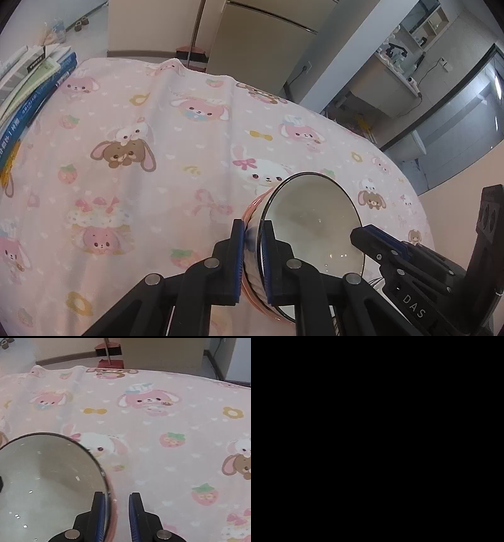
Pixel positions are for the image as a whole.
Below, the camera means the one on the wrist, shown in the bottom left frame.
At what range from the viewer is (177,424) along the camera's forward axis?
25.7 cm

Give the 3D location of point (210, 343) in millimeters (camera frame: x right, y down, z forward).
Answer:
(772, -865, 1434)

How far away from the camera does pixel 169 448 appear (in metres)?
0.24

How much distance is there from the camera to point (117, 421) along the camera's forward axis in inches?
10.61

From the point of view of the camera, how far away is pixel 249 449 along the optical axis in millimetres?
225

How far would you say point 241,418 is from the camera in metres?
0.26

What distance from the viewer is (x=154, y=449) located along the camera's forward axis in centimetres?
23.9

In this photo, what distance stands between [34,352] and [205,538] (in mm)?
1978

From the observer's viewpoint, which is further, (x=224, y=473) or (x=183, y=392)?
(x=183, y=392)

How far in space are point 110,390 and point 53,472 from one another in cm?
20.1

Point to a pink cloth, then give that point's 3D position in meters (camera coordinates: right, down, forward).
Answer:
(177, 403), at (0.078, -0.056, 0.280)

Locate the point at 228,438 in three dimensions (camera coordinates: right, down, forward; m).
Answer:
(0.143, -0.003, 0.237)

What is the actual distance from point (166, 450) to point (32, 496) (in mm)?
165

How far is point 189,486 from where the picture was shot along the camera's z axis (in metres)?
0.21

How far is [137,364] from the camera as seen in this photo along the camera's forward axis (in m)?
1.18

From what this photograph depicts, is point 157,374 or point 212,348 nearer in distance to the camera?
point 157,374

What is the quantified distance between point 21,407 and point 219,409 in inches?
13.22

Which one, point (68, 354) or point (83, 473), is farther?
point (68, 354)
